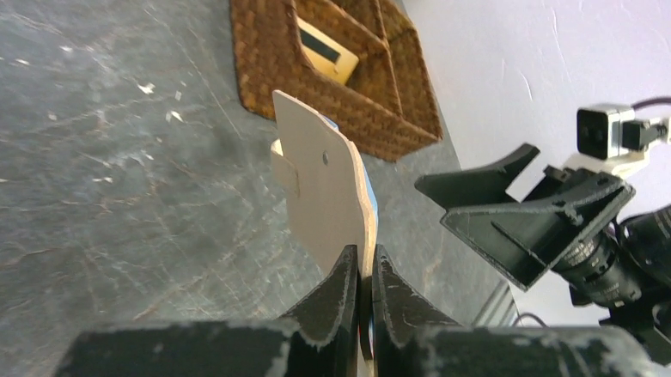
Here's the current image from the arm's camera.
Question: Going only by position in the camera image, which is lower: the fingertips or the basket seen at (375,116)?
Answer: the fingertips

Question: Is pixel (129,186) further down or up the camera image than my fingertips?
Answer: up

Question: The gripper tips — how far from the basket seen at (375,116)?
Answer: 255 millimeters

